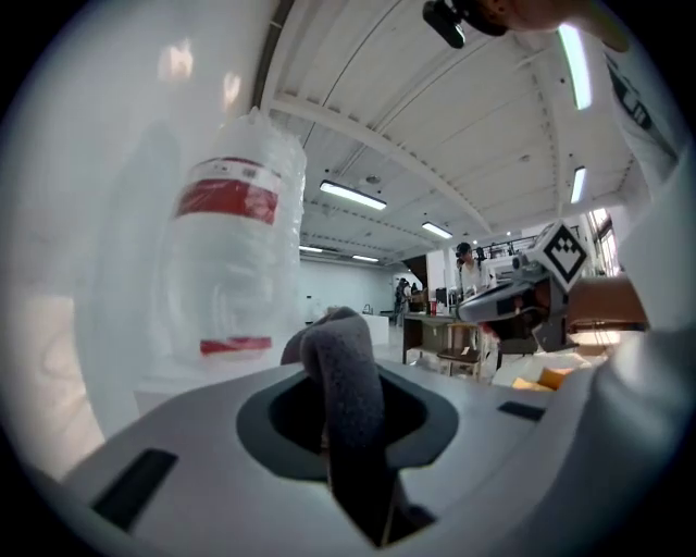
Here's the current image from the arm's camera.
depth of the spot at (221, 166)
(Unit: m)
0.188 meters
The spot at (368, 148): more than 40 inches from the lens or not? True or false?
True
